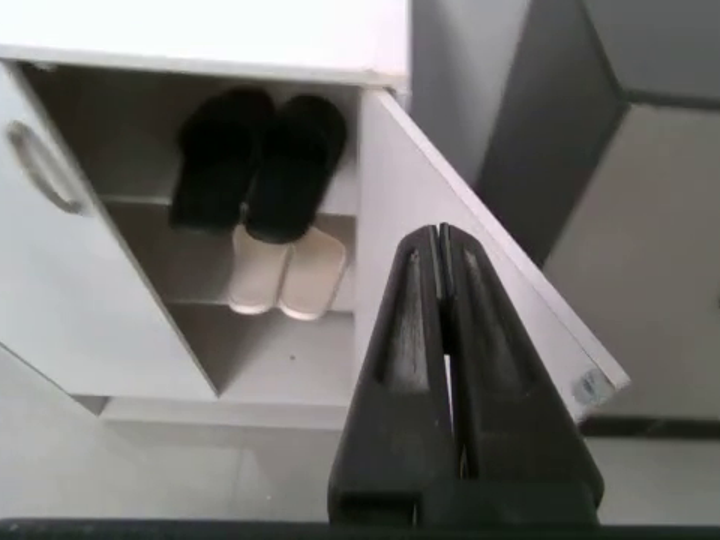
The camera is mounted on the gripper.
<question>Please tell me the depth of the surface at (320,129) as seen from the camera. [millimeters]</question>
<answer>Estimated at 595 millimeters.</answer>
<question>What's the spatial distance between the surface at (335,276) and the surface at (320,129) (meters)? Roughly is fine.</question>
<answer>Around 0.29 meters.</answer>
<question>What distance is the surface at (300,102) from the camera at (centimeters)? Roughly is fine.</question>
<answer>Around 61 centimeters.</answer>
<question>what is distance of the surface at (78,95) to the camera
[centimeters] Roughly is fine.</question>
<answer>Somewhere near 61 centimeters.</answer>
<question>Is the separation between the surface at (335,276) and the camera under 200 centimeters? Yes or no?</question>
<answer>yes</answer>
